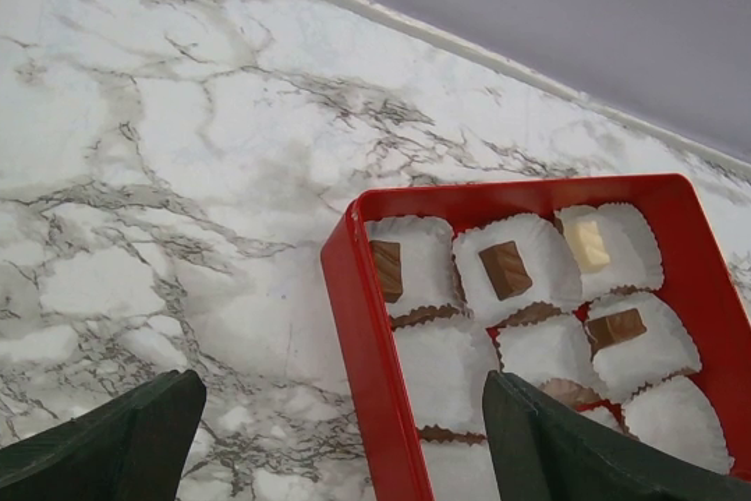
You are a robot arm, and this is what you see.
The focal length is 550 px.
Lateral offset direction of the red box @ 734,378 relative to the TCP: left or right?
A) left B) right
B) right

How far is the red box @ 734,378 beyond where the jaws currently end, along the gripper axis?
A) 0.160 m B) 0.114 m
B) 0.114 m

